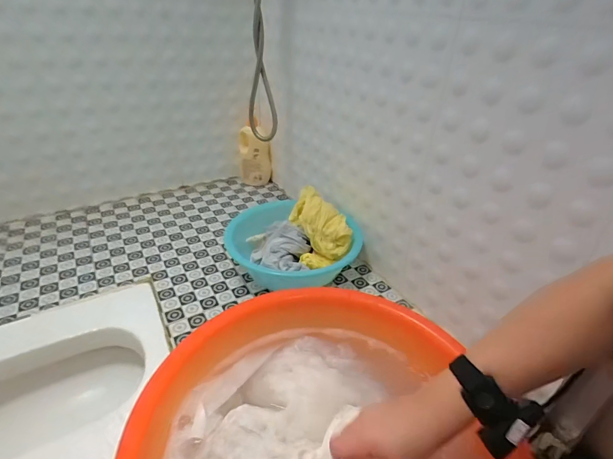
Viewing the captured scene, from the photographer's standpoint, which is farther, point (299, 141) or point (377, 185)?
point (299, 141)

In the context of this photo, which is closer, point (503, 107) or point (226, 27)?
point (503, 107)

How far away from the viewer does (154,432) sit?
0.471 metres

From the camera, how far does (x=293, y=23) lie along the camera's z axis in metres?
0.832

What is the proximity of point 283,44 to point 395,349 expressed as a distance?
73.7 centimetres

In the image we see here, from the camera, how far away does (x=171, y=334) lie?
28.76 inches

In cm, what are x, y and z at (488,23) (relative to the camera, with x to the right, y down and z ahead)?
(25.3, -28.6, 48.8)

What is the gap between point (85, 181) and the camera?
1036 mm

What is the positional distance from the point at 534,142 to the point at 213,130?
921 mm

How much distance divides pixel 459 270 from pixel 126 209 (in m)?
0.948

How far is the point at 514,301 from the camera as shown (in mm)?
579

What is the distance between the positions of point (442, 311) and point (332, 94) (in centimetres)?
52.9

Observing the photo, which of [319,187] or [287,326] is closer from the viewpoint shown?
[287,326]

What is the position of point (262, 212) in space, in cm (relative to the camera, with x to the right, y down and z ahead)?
(-11.2, -4.5, 92.7)

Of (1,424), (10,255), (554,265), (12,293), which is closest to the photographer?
(554,265)

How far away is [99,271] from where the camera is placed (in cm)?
88.2

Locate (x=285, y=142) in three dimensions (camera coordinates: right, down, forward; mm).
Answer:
(-63, -263, 1082)

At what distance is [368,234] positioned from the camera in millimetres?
881

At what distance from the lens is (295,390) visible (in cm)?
51.7

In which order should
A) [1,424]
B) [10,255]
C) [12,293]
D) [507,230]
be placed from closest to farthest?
[507,230], [1,424], [12,293], [10,255]

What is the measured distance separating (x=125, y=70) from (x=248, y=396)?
2.818 ft

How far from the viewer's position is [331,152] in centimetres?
88.7

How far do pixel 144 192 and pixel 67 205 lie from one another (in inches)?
8.01
